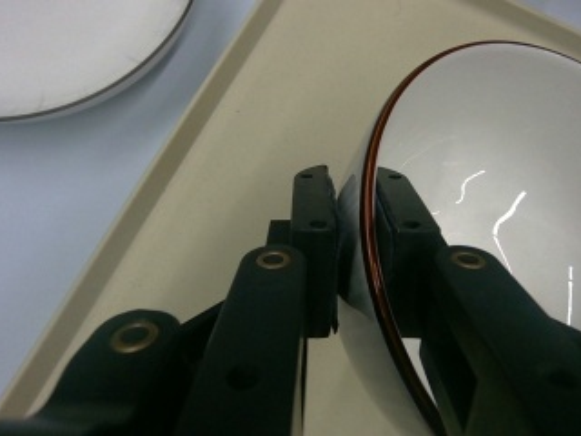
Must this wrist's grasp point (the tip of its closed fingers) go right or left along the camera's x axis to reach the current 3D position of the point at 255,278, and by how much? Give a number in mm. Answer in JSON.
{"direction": "left", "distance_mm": 19}

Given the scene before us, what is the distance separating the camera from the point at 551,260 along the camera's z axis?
0.475 ft

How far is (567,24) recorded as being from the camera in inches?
8.48

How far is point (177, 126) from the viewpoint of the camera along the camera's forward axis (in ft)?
0.631

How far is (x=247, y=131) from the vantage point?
20.7 centimetres

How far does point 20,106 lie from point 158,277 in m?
0.105

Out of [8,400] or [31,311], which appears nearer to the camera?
[8,400]

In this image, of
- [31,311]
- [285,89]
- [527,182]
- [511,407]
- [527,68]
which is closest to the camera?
[511,407]

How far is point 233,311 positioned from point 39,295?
16.7cm

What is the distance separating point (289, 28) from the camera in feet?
0.732

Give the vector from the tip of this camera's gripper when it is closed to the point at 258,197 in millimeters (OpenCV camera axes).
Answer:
(-28, -6, 92)

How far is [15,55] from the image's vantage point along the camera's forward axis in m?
0.214

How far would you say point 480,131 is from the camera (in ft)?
0.387

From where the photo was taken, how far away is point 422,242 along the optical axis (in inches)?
2.87

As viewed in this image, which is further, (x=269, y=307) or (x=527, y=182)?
(x=527, y=182)

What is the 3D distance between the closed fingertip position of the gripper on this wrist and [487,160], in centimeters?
5.9

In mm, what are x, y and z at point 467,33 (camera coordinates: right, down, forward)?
(105, -110, 226)

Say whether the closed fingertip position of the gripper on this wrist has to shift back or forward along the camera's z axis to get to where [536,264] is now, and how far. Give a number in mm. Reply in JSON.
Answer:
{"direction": "forward", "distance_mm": 43}

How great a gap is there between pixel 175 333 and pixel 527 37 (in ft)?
0.853

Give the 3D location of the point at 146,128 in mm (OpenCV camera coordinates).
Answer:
(-74, -47, 210)

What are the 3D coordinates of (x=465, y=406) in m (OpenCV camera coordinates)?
(0.027, 0.029, 0.059)

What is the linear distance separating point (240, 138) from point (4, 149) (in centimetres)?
11.6

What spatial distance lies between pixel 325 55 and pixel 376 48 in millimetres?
30

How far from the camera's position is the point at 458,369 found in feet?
0.198

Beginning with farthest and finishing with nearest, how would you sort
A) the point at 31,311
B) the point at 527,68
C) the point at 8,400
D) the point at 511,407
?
the point at 31,311 > the point at 8,400 > the point at 527,68 > the point at 511,407

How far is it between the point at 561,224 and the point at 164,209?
0.560 ft

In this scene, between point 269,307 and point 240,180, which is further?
point 240,180
